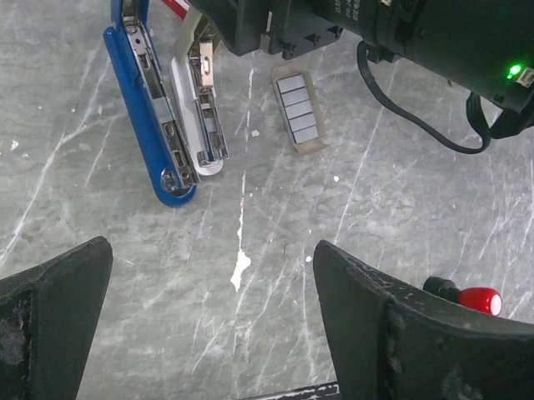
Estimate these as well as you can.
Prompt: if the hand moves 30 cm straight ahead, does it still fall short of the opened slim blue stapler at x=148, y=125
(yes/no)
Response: no

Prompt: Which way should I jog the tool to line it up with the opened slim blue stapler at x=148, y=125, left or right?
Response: left

